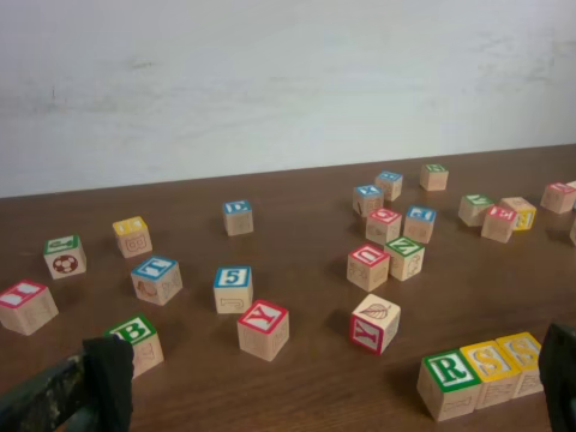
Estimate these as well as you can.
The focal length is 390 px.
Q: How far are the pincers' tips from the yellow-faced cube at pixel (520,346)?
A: 247 mm
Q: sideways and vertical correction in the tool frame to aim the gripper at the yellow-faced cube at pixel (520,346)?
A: Right 145 mm / down 139 mm
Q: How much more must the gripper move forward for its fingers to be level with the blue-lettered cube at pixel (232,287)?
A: 206 mm
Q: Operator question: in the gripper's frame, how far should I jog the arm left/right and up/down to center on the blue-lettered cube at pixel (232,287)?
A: Left 80 mm / down 132 mm
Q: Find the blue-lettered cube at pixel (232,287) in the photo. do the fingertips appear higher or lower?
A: Lower
